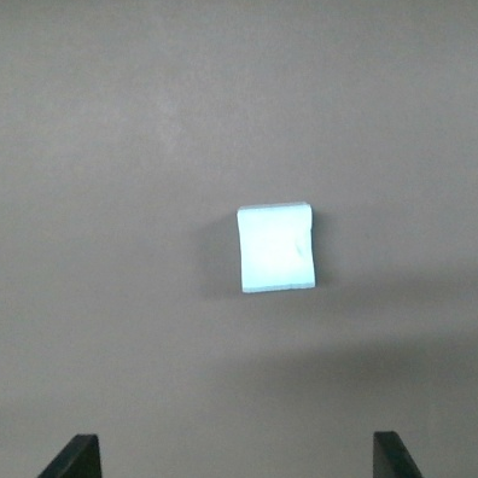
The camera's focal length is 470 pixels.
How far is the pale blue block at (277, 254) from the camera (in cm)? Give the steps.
Actual span ≈ 6.4 cm
Endpoints: (274, 204), (279, 288)
Apparent span = sqrt((279 - 274)^2 + (288 - 204)^2) = 84 px
Depth = focal length * actual span / apparent span = 470 * 6.4 / 84 = 35.8 cm
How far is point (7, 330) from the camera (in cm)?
42.9
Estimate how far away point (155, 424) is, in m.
0.448
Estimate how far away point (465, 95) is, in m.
0.388
